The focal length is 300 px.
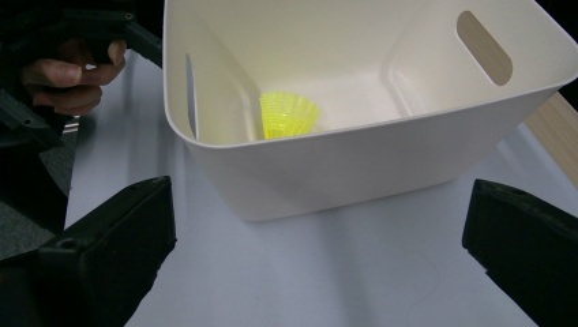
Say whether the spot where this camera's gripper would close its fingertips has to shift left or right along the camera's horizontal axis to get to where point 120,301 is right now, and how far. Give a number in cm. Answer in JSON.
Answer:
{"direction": "left", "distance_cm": 4.5}

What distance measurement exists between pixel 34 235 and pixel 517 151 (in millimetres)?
1283

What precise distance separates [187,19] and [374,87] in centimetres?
22.2

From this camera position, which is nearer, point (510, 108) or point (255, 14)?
point (510, 108)

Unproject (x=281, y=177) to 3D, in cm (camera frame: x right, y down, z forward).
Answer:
(-0.5, 0.9, 19.5)

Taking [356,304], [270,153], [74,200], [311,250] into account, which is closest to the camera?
[270,153]

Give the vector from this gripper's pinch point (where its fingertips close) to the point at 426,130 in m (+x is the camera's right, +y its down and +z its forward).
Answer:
(0.072, -0.026, 0.062)

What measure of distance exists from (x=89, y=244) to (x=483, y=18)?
315mm

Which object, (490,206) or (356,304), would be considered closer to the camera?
(490,206)

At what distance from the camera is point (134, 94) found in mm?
368

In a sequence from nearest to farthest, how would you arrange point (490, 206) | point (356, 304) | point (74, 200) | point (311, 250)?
1. point (490, 206)
2. point (356, 304)
3. point (311, 250)
4. point (74, 200)

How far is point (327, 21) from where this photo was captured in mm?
308

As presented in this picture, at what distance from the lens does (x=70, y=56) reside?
0.860 ft

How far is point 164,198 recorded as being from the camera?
0.266 ft

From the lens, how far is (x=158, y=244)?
3.07 inches

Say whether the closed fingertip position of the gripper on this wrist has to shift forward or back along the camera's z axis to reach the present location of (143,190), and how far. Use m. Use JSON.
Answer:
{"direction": "back", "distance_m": 0.035}

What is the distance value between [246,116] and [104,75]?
0.469ft

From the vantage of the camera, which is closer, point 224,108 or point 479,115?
point 479,115

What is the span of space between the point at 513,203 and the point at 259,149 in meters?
0.112

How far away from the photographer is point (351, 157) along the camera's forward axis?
188 millimetres

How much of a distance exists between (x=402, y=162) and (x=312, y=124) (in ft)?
0.397

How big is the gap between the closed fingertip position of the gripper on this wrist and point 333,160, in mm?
76

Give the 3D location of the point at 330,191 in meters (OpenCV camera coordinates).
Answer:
(0.034, 0.023, 0.238)

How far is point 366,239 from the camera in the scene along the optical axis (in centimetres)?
27.7

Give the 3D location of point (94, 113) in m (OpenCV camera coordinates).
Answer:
(-0.233, -0.060, 0.354)

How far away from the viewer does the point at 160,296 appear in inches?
10.05

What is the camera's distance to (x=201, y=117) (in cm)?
24.8
